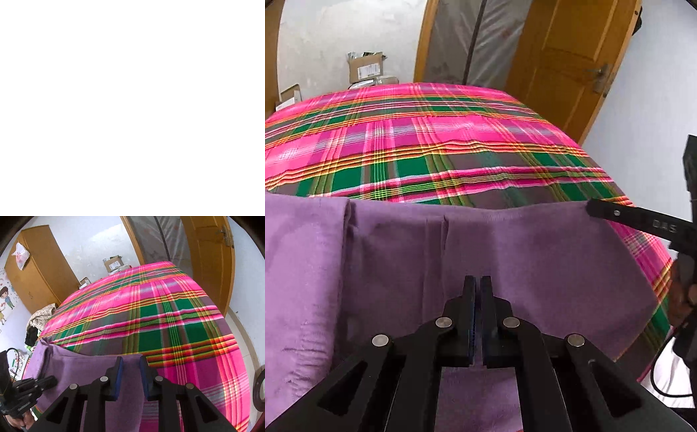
<question>I need to know which is nearer the camera, the surface at (127, 394) or the surface at (149, 253).</question>
<answer>The surface at (127, 394)</answer>
<question>I'm trying to figure out how much farther back the surface at (177, 272) is than the surface at (136, 390). Any idea?</question>
<answer>0.205 m</answer>
<question>How much distance lies between the surface at (177, 272) and the surface at (200, 375), point to point?</question>
<answer>0.366 m</answer>
